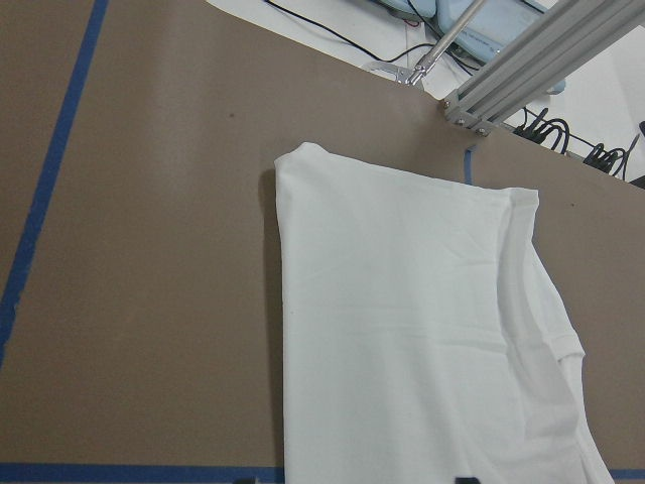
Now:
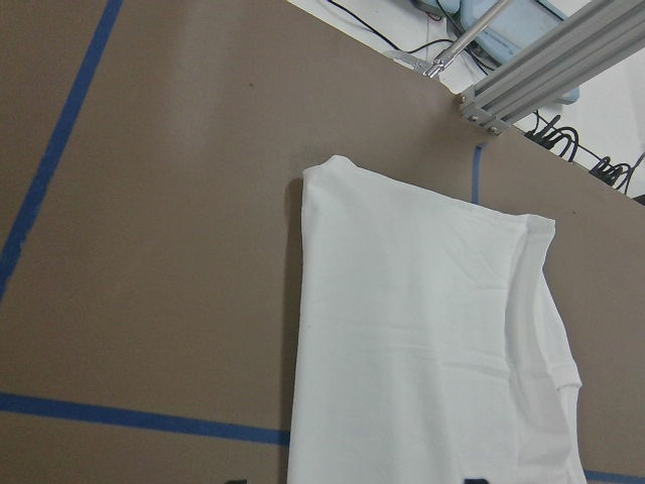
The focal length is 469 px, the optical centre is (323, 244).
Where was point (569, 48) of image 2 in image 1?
[548, 44]
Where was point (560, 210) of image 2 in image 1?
[558, 203]
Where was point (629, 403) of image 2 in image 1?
out of view
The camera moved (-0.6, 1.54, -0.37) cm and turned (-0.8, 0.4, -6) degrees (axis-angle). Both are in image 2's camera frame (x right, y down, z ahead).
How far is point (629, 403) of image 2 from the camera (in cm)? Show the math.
In image 1: out of view, so can't triangulate
Depth by eye ≈ 61.4 cm
